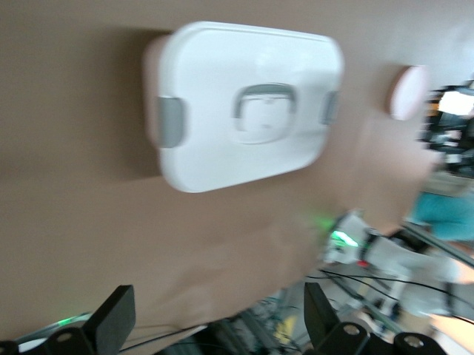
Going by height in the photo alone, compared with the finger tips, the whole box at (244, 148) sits higher.
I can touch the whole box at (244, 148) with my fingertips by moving 0.02 meters to the right, 0.09 meters up and 0.30 meters forward.
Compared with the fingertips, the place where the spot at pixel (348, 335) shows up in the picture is lower.
